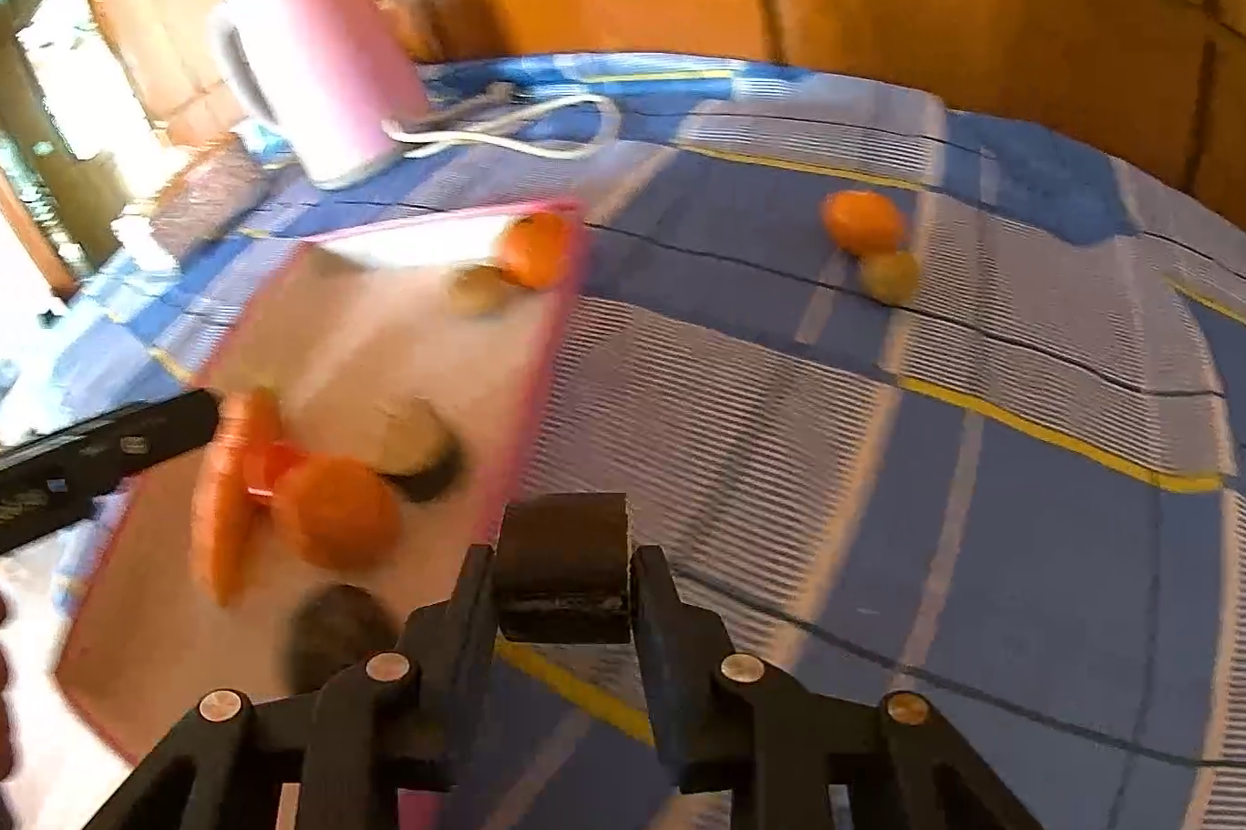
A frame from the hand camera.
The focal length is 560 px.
Vertical direction in the photo, the dark brown halved fruit at (567, 550) to the tray at (544, 359): up.
The answer for where the small kiwi is vertically in the image relative to the dark brown halved fruit at (567, 550) is up.
Which way the small kiwi moves to reach the dark brown halved fruit at (567, 550), left or right in the image: left.
To reach the tray at (544, 359), the small kiwi would have to move horizontally in the image, toward the left.
the depth move for the dark brown halved fruit at (567, 550) to reach the tray at (544, 359), relative to the camera, is farther
the depth move for the small kiwi to reach the dark brown halved fruit at (567, 550), relative to the camera, is closer
